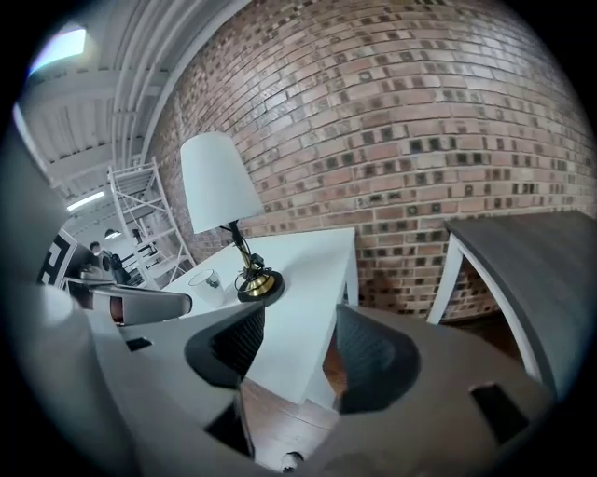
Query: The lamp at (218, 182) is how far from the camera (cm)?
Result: Roughly 21.7 cm.
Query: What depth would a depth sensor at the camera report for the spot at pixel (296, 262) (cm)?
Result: The spot at pixel (296, 262) sits about 46.4 cm away.
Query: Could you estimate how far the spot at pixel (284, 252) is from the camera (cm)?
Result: Somewhere near 55.9 cm.
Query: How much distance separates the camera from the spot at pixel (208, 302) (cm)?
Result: Depth: 32.0 cm.
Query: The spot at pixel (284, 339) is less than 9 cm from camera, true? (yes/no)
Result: no
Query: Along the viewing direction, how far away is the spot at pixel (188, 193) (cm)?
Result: Maybe 22.1 cm.
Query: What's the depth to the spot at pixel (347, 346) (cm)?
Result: It's roughly 8.0 cm from the lens.
